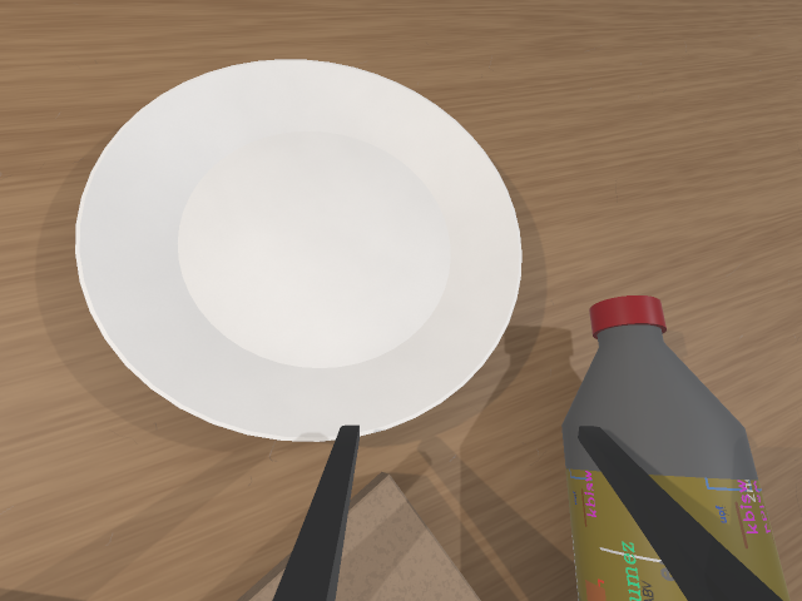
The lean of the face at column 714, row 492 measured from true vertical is 77°.
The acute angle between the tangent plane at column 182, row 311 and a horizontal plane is 32°.
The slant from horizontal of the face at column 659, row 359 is 31°.
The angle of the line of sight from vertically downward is 24°.
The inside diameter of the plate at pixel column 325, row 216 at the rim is 19.2 centimetres.
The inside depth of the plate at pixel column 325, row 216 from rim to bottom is 1.9 centimetres.
